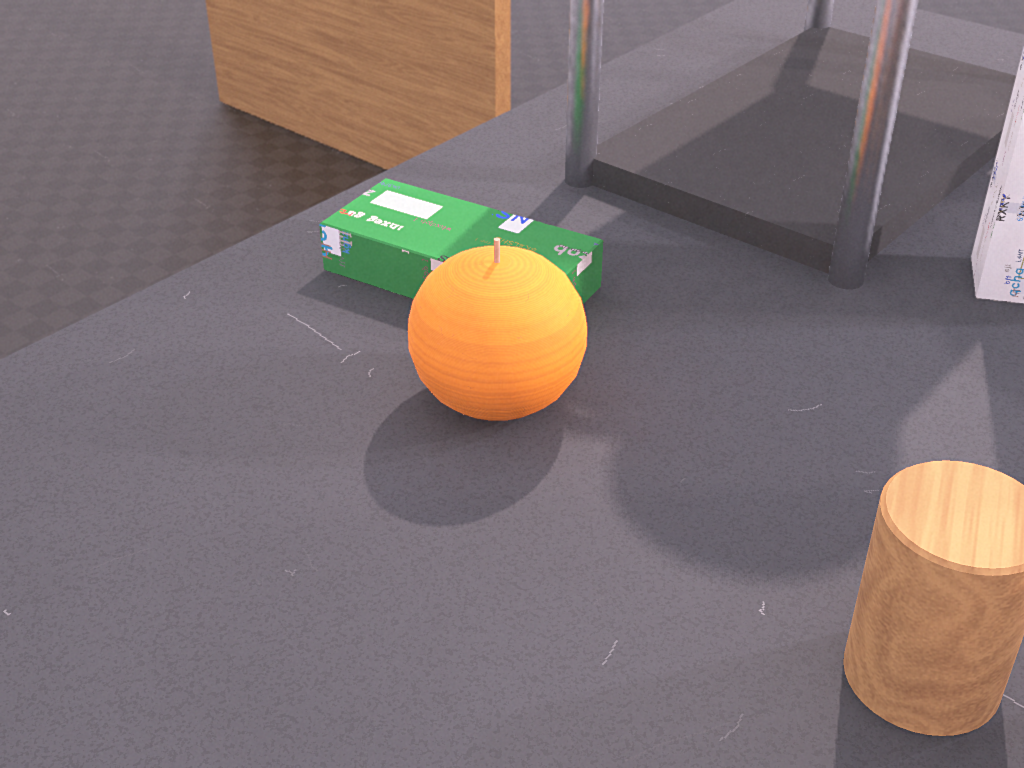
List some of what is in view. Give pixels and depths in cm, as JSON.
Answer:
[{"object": "cylinder", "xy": [940, 598], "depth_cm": 36.7}]

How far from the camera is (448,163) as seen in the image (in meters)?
0.730

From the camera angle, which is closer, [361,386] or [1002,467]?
[1002,467]

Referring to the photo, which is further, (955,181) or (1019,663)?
(955,181)

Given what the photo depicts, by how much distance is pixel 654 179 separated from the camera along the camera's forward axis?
0.678m

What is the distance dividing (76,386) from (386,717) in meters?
0.235

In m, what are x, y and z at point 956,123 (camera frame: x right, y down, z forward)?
(0.260, -0.152, 0.737)

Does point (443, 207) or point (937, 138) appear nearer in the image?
point (443, 207)

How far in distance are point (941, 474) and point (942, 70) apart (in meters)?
0.490

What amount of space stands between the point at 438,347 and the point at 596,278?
0.139 meters

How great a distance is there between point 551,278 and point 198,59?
2.571 meters

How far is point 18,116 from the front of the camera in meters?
2.616

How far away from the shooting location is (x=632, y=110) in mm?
790

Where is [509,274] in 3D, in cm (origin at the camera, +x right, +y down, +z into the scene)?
(-0.1, -4.3, 49.9)

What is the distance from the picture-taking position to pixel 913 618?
0.377 metres

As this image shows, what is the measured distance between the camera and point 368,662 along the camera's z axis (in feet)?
1.395

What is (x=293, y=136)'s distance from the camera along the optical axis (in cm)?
254.1

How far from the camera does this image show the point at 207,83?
2758mm
